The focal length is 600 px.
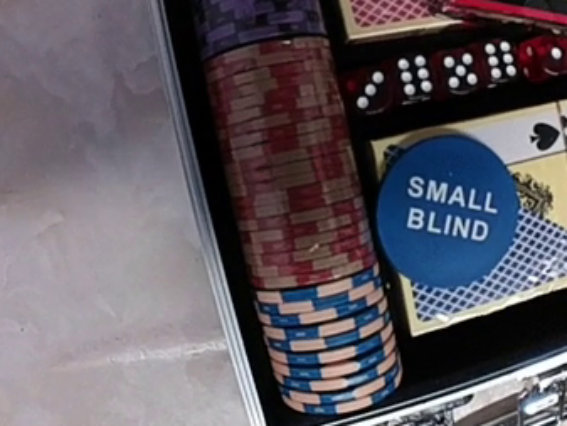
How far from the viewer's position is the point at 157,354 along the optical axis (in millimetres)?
204

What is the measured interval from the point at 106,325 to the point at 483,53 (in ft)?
0.53

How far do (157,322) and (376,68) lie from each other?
114mm

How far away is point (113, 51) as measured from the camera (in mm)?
197

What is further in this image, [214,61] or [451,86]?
[451,86]

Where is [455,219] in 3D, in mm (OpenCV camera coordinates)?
(54, 2, 181)

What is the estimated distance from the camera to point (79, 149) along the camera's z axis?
0.20m

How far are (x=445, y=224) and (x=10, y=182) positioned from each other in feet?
0.49

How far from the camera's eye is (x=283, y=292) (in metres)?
0.17

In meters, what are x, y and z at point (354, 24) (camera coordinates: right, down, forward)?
(0.022, -0.059, 0.179)

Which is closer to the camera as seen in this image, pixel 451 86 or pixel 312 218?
pixel 312 218

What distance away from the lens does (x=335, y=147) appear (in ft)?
0.54

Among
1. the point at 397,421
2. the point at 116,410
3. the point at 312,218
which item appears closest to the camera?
the point at 312,218

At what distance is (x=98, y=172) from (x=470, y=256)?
0.417 feet

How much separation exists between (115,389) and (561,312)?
0.16m

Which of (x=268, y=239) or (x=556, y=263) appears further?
(x=556, y=263)

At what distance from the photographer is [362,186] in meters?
0.18

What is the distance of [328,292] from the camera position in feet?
0.54

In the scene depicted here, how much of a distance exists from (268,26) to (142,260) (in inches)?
3.62

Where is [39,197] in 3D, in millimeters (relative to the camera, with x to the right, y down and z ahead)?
(-86, -5, 197)

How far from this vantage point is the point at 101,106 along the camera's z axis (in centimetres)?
19.8

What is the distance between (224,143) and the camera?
0.17m

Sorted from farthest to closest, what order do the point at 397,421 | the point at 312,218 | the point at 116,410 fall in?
1. the point at 116,410
2. the point at 397,421
3. the point at 312,218
